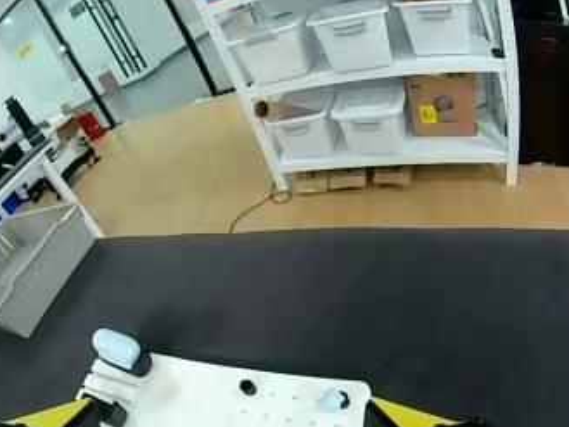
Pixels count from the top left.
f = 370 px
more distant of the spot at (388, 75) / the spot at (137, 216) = spot at (137, 216)
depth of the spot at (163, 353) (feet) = 1
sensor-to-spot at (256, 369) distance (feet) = 1
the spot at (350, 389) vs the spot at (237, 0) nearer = spot at (350, 389)
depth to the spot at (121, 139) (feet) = 12
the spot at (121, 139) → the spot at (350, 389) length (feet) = 13
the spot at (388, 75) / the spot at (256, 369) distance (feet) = 4
